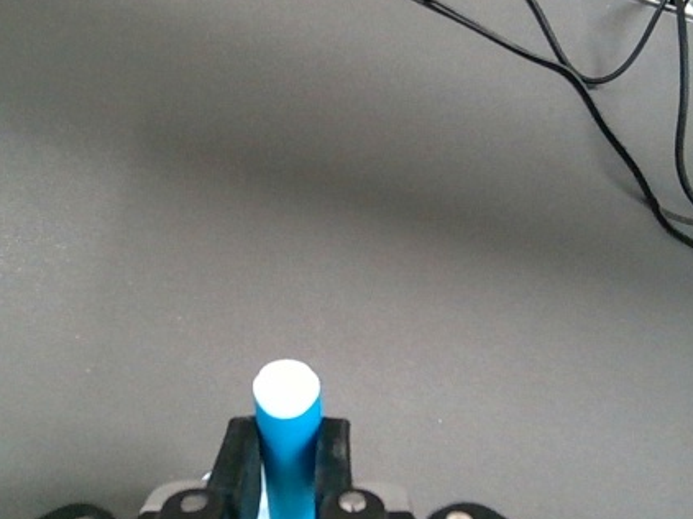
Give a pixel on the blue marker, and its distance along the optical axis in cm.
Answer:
[288,480], 15.4 cm

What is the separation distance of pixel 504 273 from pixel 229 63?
0.197 m

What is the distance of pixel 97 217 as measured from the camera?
12.59 inches

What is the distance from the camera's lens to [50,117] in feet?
1.061

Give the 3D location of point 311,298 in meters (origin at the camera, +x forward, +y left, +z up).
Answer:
(0.338, 0.019, -0.020)

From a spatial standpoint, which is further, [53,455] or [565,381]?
[565,381]

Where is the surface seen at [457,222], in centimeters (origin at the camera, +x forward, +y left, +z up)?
(36.7, -6.3, 2.1)

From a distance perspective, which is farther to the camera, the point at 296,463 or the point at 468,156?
the point at 468,156

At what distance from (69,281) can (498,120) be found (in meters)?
0.260

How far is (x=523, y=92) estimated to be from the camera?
1.294 ft

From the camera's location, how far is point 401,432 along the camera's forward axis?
336 mm

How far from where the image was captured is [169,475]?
0.306m

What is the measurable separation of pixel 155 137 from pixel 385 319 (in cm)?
15.8

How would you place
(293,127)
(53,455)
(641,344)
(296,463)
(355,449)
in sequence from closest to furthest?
(296,463)
(53,455)
(355,449)
(293,127)
(641,344)

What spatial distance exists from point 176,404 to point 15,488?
0.081 meters

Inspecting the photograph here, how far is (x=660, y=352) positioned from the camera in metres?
0.382

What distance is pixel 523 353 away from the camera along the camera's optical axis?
0.361 meters

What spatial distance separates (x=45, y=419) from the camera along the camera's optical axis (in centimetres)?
29.7
